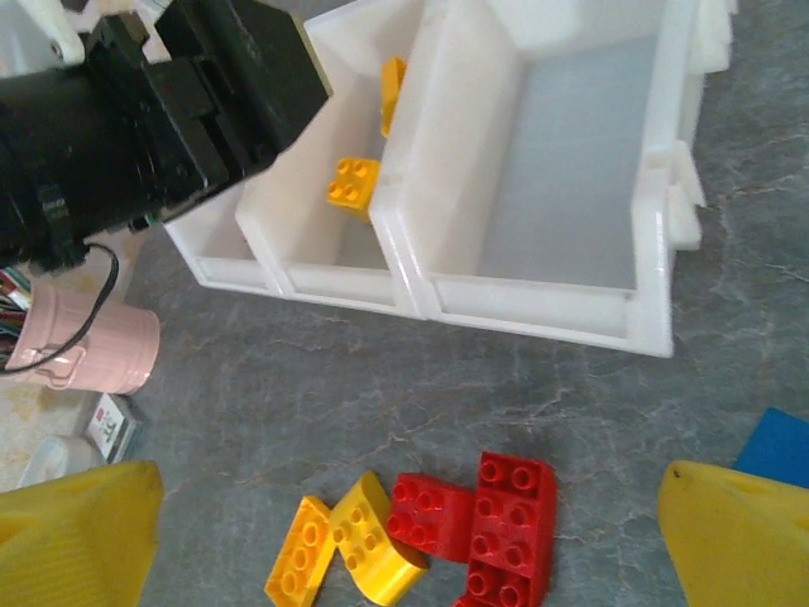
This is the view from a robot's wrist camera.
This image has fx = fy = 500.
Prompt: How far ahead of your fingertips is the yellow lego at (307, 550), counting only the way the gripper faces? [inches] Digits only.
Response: 5.1

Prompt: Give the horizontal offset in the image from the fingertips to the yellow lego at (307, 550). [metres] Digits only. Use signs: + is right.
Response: -0.061

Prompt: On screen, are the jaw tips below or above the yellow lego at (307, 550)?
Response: above

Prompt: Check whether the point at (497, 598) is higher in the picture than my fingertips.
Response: no

